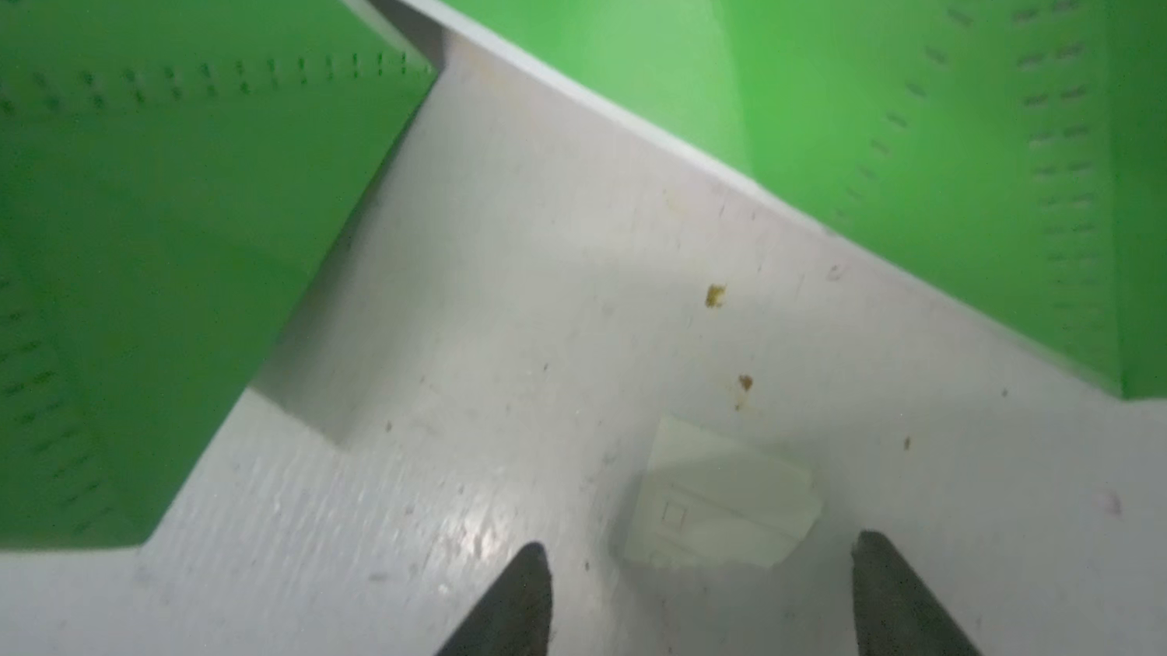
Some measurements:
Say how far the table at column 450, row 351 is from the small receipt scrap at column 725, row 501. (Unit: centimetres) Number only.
6.8

